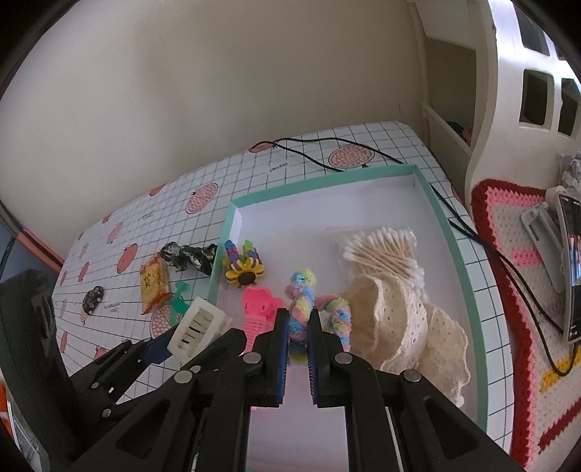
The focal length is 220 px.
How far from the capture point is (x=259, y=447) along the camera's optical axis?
141mm

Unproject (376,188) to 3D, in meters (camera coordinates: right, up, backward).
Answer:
(0.096, 0.080, -0.242)

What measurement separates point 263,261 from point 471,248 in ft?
0.74

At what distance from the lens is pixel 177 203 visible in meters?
0.39

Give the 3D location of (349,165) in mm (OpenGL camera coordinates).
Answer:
(78, 129, -292)

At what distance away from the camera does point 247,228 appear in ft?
0.90

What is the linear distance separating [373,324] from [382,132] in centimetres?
33.7

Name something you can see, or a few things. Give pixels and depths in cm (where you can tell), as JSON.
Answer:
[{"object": "pastel braided scrunchie", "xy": [309, 309], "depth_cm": 11.8}, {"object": "cream lace cloth", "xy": [399, 320]}]

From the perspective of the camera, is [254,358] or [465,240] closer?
[254,358]

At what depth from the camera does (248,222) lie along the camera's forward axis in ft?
0.91

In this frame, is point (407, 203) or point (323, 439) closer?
point (323, 439)

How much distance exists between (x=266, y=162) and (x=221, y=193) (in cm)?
9.2

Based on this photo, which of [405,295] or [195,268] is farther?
[195,268]

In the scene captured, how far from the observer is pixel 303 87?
14.11 inches

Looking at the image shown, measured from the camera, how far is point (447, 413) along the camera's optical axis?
1.69 inches

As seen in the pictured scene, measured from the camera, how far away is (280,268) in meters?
0.23

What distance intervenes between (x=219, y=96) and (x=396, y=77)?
37.2 cm

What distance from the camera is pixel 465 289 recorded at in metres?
0.14
